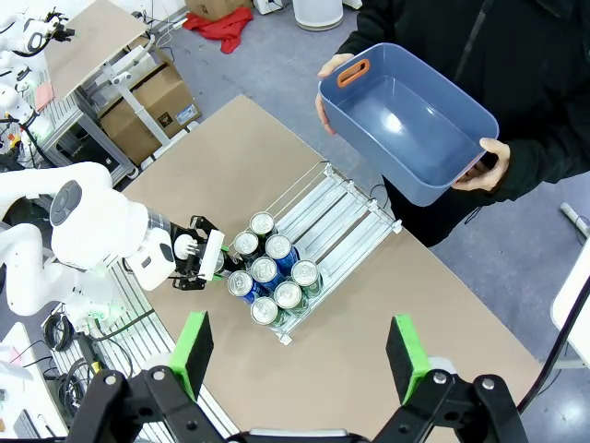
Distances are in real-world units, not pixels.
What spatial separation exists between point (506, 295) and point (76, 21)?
127.69 inches

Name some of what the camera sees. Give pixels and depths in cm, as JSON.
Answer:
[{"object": "dispenser", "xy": [346, 215], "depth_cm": 79.0}, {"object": "blue plastic bin", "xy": [406, 125], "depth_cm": 59.2}]

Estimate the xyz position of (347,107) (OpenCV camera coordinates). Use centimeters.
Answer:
(10.5, -24.2, 62.9)

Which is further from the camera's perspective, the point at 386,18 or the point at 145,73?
the point at 145,73

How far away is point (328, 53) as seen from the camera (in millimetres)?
2199

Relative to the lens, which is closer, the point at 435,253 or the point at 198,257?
the point at 198,257

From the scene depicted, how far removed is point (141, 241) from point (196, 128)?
63.9cm

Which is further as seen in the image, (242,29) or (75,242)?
(242,29)

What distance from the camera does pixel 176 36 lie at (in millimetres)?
2677

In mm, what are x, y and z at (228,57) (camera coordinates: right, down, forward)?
(-529, -1362, 2370)

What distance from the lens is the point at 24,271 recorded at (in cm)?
62.3

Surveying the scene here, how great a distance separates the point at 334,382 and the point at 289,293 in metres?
0.237

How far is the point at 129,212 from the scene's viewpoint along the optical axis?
0.428 m

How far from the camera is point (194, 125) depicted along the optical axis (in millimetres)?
2129

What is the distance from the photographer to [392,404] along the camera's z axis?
617mm

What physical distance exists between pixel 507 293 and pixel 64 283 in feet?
6.299

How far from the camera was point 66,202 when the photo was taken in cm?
36.4

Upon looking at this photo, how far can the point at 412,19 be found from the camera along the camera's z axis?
1.710 ft
